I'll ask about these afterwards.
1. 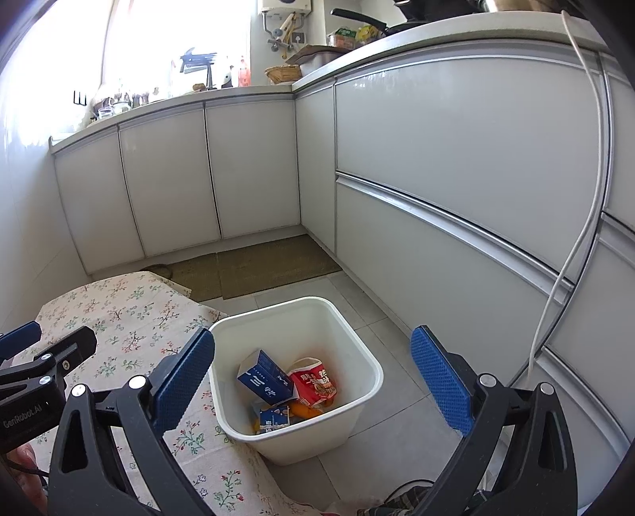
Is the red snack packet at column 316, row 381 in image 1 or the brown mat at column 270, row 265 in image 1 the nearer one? The red snack packet
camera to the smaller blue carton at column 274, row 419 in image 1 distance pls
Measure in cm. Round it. 39 centimetres
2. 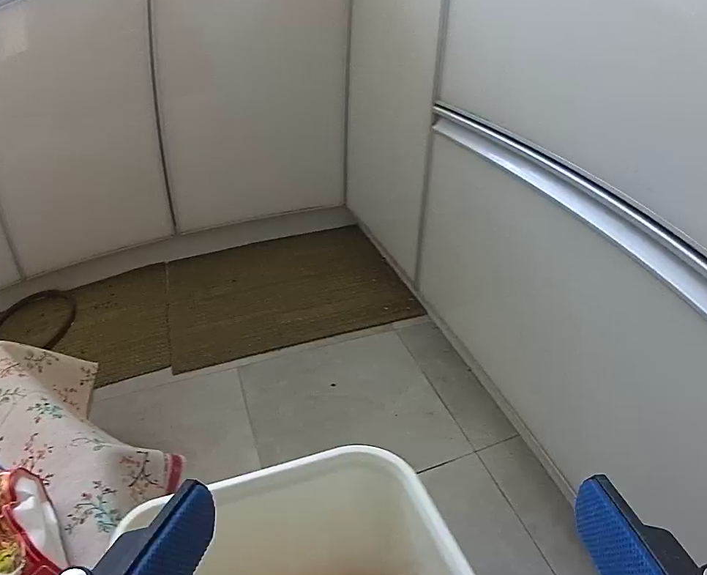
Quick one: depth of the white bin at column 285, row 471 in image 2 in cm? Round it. 29 centimetres
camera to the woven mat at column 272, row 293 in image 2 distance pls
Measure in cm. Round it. 91 centimetres
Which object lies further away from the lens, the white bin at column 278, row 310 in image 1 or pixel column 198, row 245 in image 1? Pixel column 198, row 245 in image 1
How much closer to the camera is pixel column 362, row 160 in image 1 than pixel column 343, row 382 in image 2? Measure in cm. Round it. 10 centimetres
